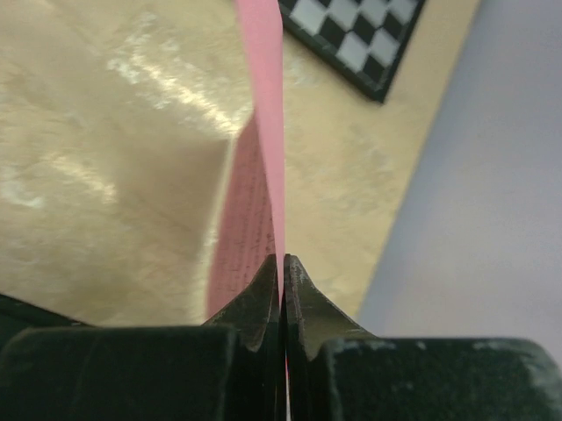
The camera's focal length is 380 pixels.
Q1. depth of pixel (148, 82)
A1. 37.8 cm

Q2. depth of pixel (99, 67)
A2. 35.8 cm

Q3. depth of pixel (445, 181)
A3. 51.5 cm

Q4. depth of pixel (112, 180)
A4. 36.3 cm

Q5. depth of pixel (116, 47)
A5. 36.5 cm

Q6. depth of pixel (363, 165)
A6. 49.8 cm

